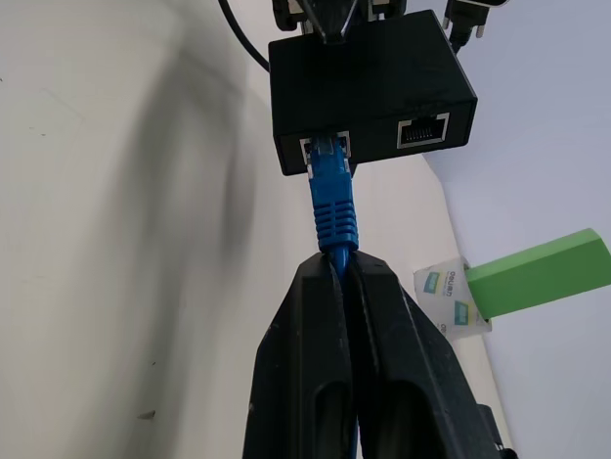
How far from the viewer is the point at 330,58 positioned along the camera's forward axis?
0.13m

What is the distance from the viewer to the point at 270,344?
69 mm

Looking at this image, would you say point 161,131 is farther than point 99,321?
Yes

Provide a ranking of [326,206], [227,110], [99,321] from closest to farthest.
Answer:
[326,206] < [99,321] < [227,110]

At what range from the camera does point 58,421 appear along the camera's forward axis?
111 millimetres

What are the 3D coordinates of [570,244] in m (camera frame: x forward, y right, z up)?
(0.405, 0.278, -0.015)

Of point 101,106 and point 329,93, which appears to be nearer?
point 329,93

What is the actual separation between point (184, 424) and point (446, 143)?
141mm

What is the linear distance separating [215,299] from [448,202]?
0.70 m

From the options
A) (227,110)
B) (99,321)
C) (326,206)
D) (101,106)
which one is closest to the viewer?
(326,206)

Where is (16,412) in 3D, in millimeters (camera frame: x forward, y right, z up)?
(104, -80, -50)

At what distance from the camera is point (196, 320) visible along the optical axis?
0.17 metres

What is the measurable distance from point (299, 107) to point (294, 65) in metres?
0.02

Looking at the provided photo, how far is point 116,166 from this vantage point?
0.16 m

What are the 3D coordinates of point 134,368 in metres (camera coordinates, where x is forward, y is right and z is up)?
(0.137, -0.062, -0.050)

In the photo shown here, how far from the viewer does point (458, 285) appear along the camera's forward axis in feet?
1.37

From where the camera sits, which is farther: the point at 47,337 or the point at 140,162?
the point at 140,162

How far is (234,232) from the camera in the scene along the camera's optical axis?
21.3cm

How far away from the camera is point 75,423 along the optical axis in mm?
115

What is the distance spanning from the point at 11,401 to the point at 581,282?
47.0 centimetres

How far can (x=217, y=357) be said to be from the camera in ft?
0.56

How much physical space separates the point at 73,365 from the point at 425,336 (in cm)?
11.1

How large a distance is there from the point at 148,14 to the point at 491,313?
418mm
